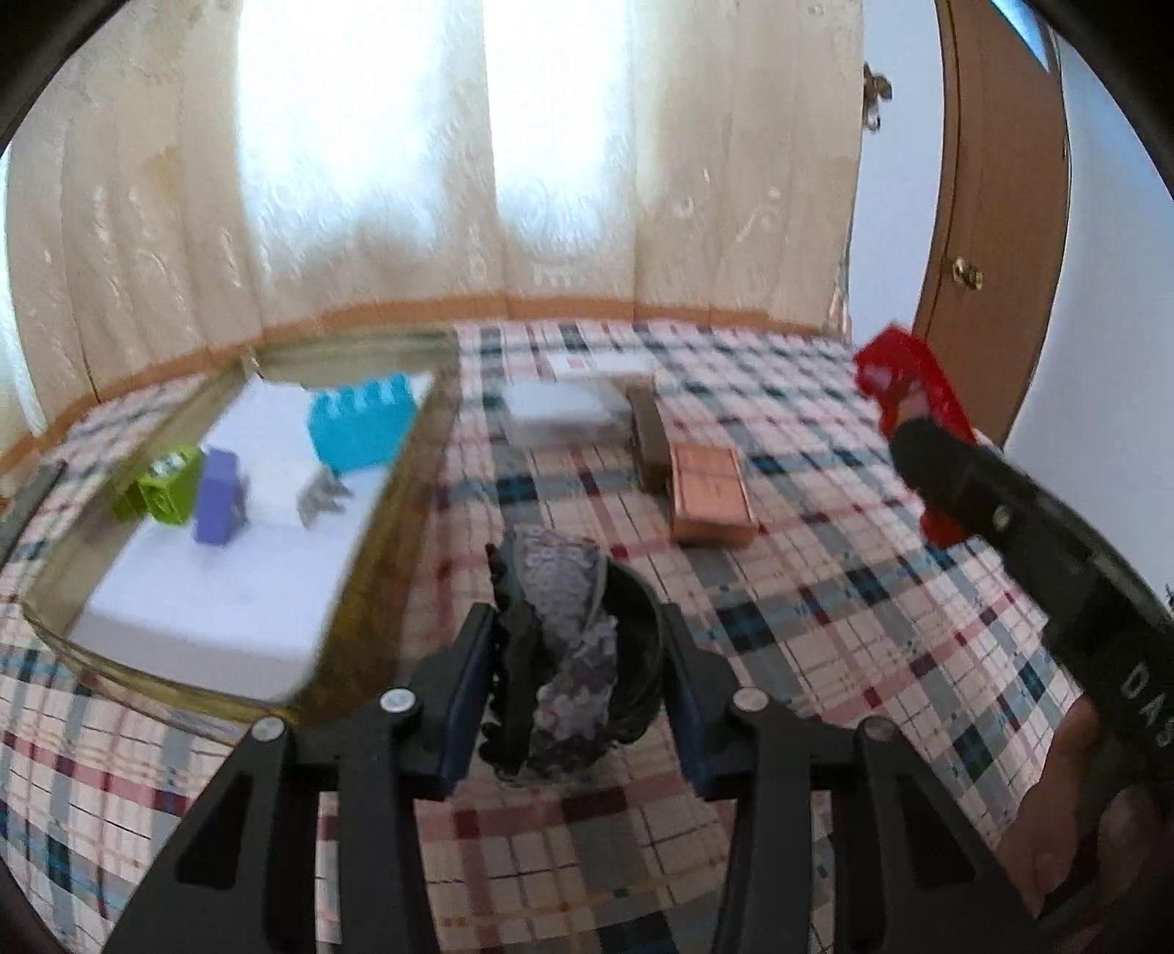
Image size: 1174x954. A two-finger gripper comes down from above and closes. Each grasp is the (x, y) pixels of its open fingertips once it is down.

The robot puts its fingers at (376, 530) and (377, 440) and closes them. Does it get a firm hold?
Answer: No

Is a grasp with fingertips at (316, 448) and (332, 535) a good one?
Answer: No

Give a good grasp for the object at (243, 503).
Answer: [[242, 550], [266, 458]]

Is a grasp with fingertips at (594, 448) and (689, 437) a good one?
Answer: Yes

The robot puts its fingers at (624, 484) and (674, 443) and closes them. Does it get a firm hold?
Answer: Yes

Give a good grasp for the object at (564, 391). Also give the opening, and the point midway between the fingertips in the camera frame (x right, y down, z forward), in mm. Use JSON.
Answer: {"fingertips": [[580, 451], [683, 429]], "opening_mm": 79, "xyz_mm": [39, -40, 280]}

